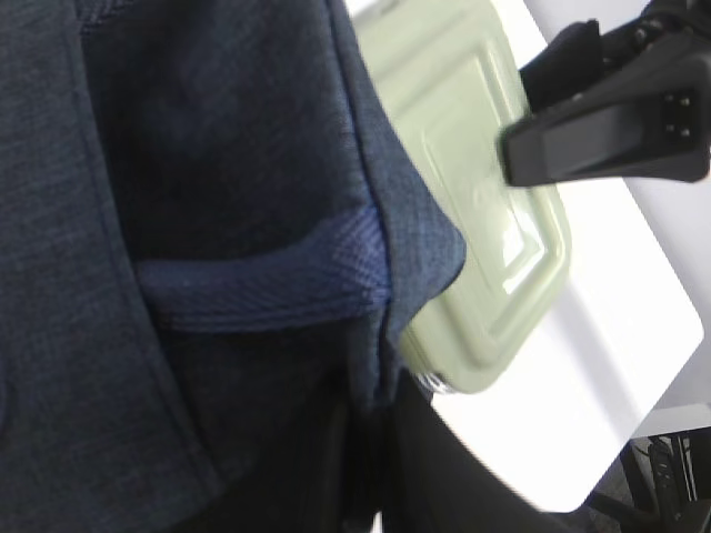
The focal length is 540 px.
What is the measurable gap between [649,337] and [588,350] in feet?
0.372

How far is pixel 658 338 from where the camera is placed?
0.573 metres

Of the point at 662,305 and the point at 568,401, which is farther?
the point at 662,305

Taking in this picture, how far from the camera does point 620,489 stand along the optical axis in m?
1.357

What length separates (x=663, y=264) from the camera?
0.650 m

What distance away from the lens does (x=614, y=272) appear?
1.890 feet

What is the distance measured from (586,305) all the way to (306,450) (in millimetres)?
497

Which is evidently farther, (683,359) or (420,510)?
(683,359)

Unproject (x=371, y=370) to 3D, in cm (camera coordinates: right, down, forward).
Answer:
(0.3, 2.1, 9.4)

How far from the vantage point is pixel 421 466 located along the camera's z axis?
0.077 metres

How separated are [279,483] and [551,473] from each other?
398mm

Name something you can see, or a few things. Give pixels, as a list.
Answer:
- lunch bag (167,222)

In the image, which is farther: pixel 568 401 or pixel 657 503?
pixel 657 503

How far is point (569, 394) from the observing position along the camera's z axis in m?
0.457

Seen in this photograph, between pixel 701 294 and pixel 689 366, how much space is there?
0.100 meters

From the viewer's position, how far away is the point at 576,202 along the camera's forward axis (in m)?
0.589

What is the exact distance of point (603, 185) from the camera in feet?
2.108

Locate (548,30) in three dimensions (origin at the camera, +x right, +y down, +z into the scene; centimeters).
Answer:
(25.0, -28.3, 71.6)
